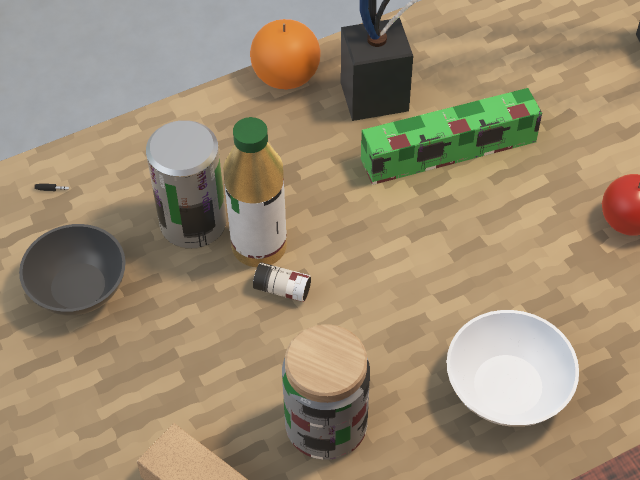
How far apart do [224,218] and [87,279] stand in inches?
5.66

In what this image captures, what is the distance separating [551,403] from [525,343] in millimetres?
65

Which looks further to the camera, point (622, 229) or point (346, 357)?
point (622, 229)

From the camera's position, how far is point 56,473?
43.27 inches

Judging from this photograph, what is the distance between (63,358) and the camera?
1165 millimetres

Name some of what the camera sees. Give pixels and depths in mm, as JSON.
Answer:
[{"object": "can", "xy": [187, 183], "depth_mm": 1146}, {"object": "jar", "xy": [326, 391], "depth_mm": 1010}]

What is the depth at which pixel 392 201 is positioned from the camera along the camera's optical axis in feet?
4.157

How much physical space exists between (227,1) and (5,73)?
430mm

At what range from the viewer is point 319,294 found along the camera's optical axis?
3.949 feet

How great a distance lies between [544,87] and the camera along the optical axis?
1.353 m

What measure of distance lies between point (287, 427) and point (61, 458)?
20.0cm

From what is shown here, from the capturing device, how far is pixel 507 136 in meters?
1.285

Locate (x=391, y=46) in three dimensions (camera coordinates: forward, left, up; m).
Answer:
(1.269, -0.072, 0.194)

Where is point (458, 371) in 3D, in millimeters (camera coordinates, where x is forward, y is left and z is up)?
(1133, -124, -118)

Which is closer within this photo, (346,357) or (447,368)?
(346,357)

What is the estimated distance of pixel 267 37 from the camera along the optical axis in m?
1.309

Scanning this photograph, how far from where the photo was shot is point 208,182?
1.161m
